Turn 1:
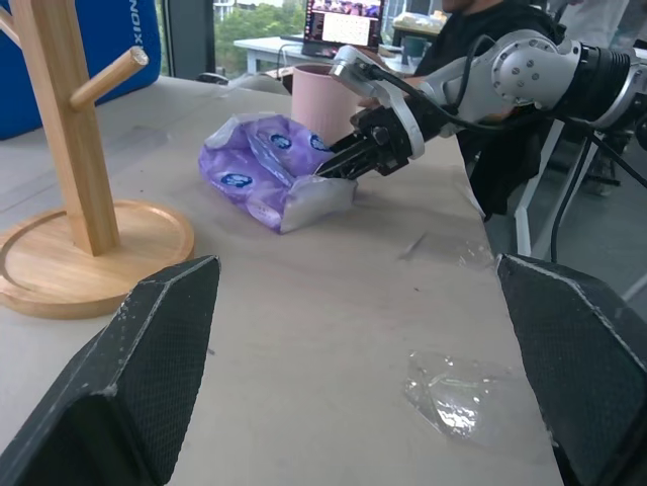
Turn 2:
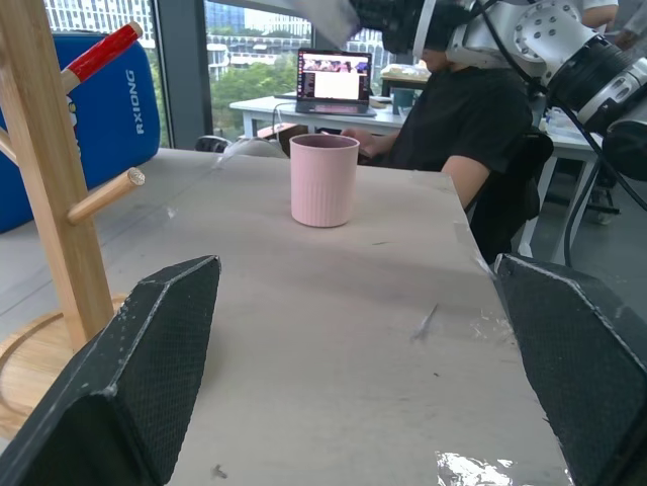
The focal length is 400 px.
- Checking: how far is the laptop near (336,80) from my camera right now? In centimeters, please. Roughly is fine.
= 154
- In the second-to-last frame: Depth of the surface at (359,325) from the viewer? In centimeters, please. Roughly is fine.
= 24
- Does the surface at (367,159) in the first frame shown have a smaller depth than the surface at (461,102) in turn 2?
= Yes
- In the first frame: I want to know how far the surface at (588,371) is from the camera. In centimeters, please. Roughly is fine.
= 7
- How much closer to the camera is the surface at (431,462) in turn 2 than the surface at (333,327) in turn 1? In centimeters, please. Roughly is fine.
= 3
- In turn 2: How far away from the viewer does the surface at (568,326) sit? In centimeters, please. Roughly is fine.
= 7
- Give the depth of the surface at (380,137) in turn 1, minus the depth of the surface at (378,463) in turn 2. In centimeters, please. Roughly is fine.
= 13
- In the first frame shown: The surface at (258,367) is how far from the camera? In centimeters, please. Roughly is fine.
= 21
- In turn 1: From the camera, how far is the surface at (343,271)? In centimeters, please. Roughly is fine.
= 29
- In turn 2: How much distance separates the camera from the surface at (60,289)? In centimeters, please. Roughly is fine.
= 22
